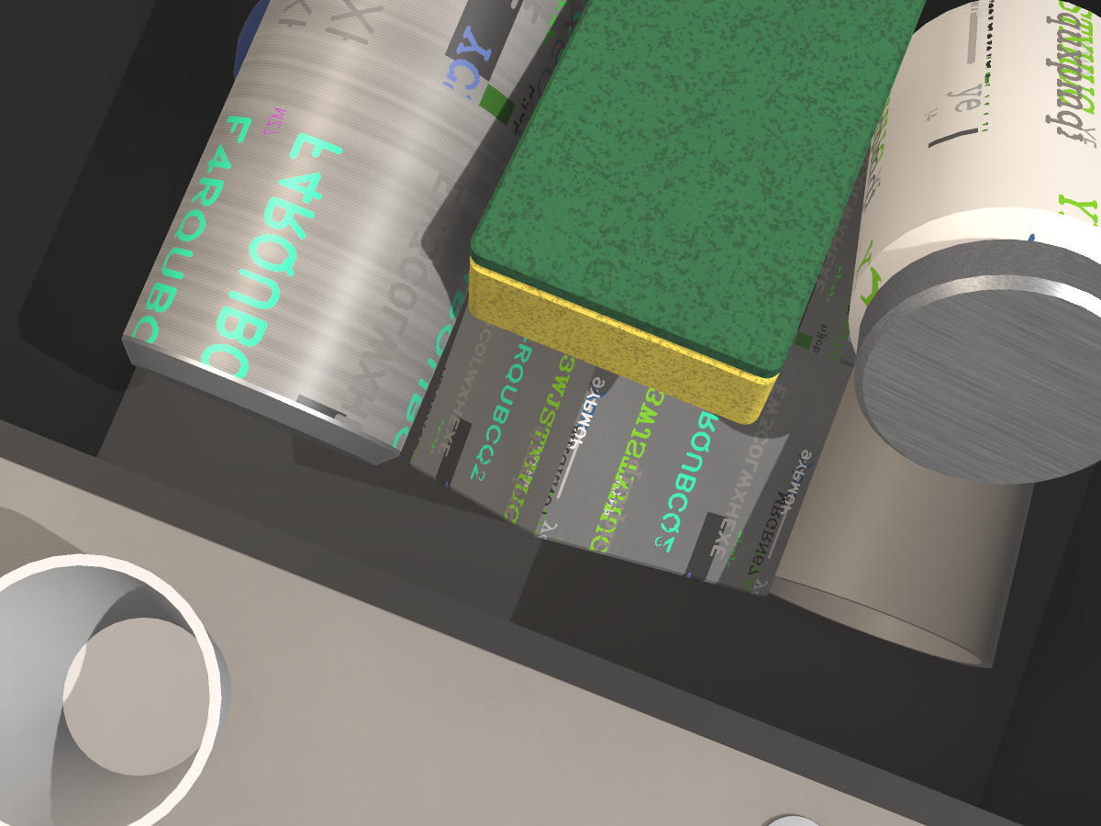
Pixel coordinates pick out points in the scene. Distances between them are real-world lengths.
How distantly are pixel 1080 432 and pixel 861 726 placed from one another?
0.575 feet

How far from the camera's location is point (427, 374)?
35.8cm

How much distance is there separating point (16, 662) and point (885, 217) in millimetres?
270

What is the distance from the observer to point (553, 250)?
32.6 cm

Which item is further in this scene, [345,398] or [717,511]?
[717,511]

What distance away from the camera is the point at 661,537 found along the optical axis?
413mm

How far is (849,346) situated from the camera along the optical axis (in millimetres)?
433

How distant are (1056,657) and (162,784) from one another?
0.845 ft

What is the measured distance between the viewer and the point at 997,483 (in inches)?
14.09

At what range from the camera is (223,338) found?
1.087ft

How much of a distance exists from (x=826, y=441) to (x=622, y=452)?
7.7 centimetres

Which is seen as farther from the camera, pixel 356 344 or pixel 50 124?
pixel 50 124

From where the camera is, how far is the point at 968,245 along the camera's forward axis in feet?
1.078

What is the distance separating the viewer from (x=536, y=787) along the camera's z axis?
49.0 centimetres

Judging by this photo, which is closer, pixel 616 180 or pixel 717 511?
pixel 616 180

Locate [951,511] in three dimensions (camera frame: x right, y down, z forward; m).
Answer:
(0.106, 0.026, 0.430)

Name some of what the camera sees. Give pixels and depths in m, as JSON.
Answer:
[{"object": "jar", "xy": [986, 247], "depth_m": 0.326}]

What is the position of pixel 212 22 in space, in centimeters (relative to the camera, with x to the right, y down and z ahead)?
(-9.5, -10.9, 45.5)
